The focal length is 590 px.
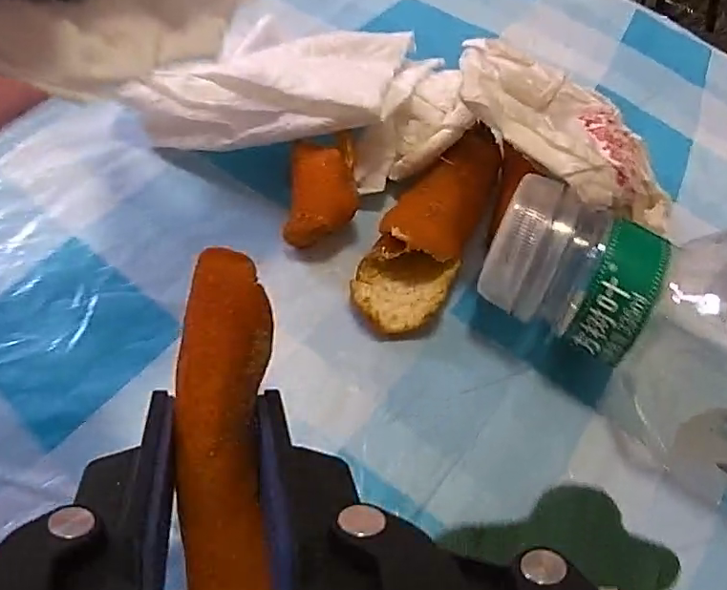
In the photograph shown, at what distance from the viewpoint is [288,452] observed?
0.095 meters

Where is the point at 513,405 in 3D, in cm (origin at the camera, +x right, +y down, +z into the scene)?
(4.5, 3.2, 16.6)

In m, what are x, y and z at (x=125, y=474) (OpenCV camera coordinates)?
(-0.036, 0.029, 0.085)

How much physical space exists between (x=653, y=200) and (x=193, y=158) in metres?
0.165

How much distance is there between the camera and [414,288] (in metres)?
0.177

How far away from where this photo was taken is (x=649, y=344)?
143mm

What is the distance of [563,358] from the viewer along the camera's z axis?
0.177m

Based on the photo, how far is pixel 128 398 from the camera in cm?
15.2

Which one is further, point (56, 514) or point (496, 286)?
point (496, 286)

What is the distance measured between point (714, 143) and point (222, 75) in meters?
0.235

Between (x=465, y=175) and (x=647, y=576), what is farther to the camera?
(x=465, y=175)

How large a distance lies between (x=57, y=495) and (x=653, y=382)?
0.161 m

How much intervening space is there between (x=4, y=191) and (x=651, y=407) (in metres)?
0.230

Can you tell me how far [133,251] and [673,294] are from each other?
163 mm

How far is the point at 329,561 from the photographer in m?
0.073

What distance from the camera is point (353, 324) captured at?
0.176 meters

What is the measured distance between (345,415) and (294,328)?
31 mm

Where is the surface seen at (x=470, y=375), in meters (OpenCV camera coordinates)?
(0.032, 0.023, 0.170)

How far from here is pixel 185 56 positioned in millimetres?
120

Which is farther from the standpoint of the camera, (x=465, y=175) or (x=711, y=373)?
(x=465, y=175)

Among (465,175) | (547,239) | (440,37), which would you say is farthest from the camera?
(440,37)

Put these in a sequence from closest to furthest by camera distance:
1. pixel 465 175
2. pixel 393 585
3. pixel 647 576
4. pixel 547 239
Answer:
pixel 393 585 → pixel 647 576 → pixel 547 239 → pixel 465 175

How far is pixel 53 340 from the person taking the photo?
158mm
